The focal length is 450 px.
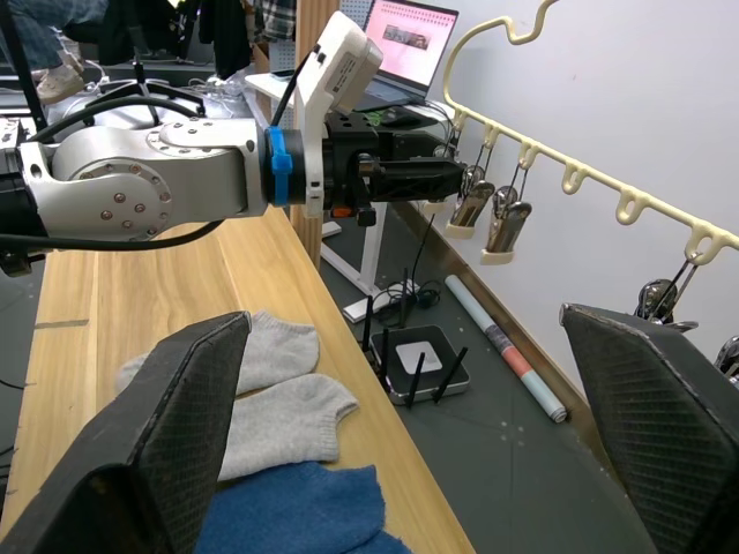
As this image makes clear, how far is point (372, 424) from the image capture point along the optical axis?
1.268 ft

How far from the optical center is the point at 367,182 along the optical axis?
29.0 cm

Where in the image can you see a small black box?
(417,361)

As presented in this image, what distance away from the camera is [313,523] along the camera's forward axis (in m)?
0.31

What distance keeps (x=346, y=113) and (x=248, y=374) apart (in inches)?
9.49

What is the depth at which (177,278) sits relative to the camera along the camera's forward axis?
0.50 m

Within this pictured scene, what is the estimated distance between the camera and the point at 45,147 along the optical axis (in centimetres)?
23.7

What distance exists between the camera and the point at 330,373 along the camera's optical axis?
425 millimetres

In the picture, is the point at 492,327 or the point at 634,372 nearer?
the point at 634,372

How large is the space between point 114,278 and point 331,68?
37.1 centimetres

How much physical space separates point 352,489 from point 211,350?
0.29m

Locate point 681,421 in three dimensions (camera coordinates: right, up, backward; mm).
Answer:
(46, -22, -66)

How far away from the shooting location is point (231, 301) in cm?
48.7

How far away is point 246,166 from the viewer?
0.26 metres

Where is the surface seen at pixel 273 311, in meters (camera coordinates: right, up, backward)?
(-0.106, -0.041, -0.484)

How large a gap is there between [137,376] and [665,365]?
0.275 feet

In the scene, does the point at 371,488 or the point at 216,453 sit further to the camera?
the point at 371,488

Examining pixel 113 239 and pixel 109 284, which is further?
pixel 109 284
